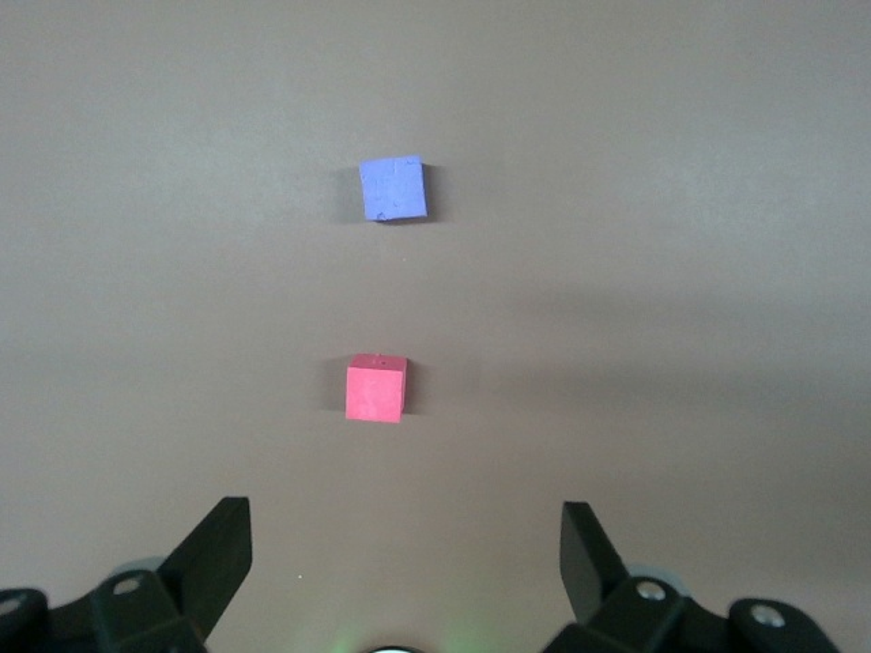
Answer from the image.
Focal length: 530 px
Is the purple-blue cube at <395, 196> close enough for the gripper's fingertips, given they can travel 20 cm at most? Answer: No.
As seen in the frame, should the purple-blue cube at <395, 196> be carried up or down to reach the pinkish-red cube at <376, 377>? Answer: down
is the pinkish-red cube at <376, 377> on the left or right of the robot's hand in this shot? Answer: left
